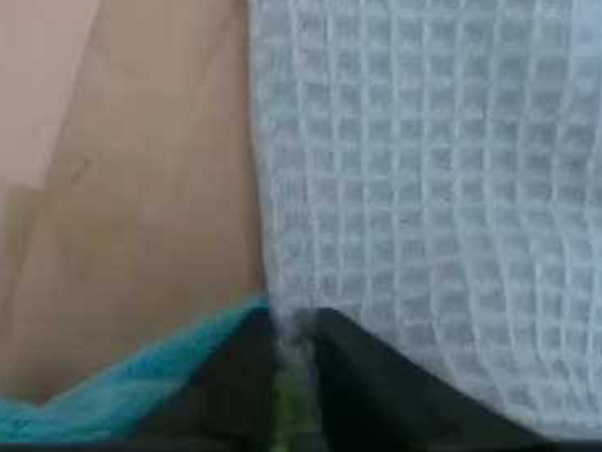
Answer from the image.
How far apart are the surface at [68, 94] and the surface at [239, 284] in real space, point to point?
Answer: roughly 5.2 cm
How far apart are the surface at [487, 330] and the surface at [464, 137] in real space, point to point?
Answer: roughly 4.3 cm
How far apart are the surface at [103, 383] and the surface at [528, 347] in real space, point to point?
Answer: roughly 9.1 cm
How much distance separates the camera from the surface at [464, 137]?
Answer: I'd say 12.4 cm.
When you look at this photo, can you tell me which of the two, the surface at [388, 390] or the surface at [68, 94], is positioned farther away from the camera that took it?
Answer: The surface at [68, 94] sits farther back.
Check which of the surface at [487, 330] and the surface at [103, 383] is farther from the camera.
Answer: The surface at [487, 330] is farther.
distance camera the surface at [239, 284]
Answer: About 11.4 cm from the camera.
In this image, is the surface at [528, 347] over 7 cm away from the camera?
Answer: yes
